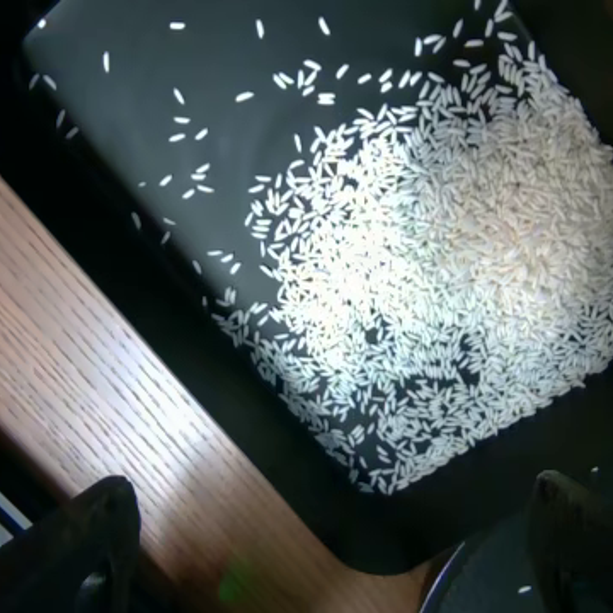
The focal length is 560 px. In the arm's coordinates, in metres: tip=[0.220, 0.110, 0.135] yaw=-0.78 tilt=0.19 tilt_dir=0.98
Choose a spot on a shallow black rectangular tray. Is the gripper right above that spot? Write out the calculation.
Shallow black rectangular tray: at (383, 530)
Spot straight below the gripper: (341, 297)
Offset right in the picture ≈ 0.021 m
Offset up in the picture ≈ -0.104 m
Picture right, in the arm's axes = (cos(yaw), sin(yaw)) = (cos(-0.78), sin(-0.78)) = (0.711, -0.703)
Picture up, in the arm's axes = (-sin(yaw), cos(yaw)) = (0.703, 0.711)
Move = offset right * picture right + offset up * picture up = 0.021 * (0.711, -0.703) + (-0.104) * (0.703, 0.711) = (-0.058, -0.089) m
New position = tip + move = (0.220, 0.110) + (-0.058, -0.089) = (0.162, 0.021) m
Length of the move = sqrt((-0.058)^2 + (-0.089)^2) = 0.106 m
Lined up (within 0.02 m)? 0.106 >= 0.02, so no
